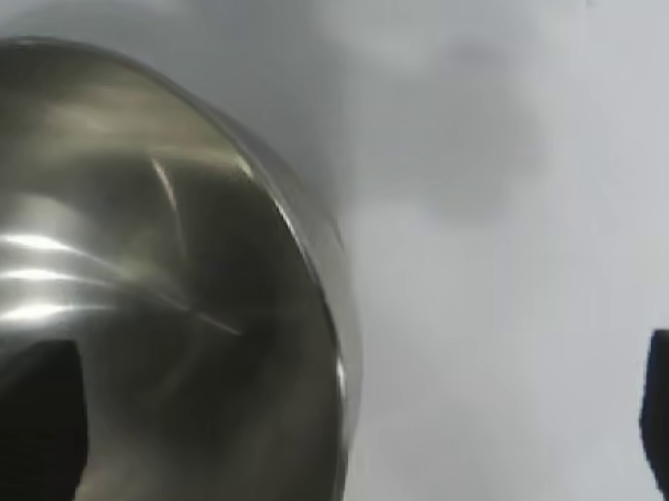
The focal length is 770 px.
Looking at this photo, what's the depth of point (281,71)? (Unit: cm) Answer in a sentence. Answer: In this image, the depth of point (281,71) is roughly 19.0 centimetres.
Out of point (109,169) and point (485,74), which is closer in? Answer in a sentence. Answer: Between point (109,169) and point (485,74), the one more in the foreground is point (485,74).
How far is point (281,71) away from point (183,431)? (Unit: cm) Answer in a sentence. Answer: From point (281,71) to point (183,431) it is 9.7 centimetres.
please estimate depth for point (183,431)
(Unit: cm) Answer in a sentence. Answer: From where the picture was taken, point (183,431) is about 20.7 centimetres away.
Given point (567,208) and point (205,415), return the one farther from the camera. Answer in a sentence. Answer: When point (567,208) and point (205,415) are compared by camera distance, the farther is point (205,415).
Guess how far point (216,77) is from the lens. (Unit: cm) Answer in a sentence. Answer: Point (216,77) appears at a camera distance of 19.6 centimetres.
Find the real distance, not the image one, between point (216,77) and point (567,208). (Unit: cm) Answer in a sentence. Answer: The distance separating point (216,77) and point (567,208) is roughly 9.3 centimetres.
